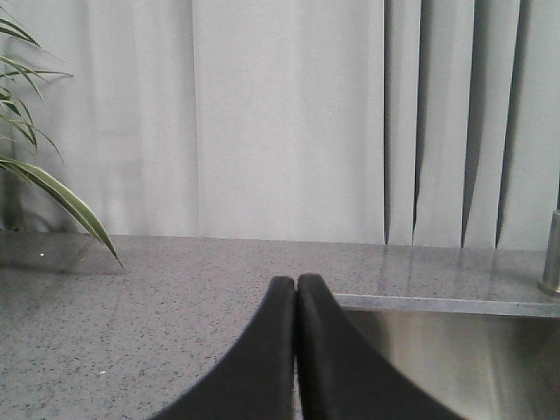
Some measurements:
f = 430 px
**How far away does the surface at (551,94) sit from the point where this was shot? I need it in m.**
Approximately 0.558 m

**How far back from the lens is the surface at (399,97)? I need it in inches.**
Approximately 22.9 in

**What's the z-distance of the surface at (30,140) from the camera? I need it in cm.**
Approximately 63.0 cm

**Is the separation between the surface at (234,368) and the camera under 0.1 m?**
Yep

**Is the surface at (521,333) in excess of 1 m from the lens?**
Nope

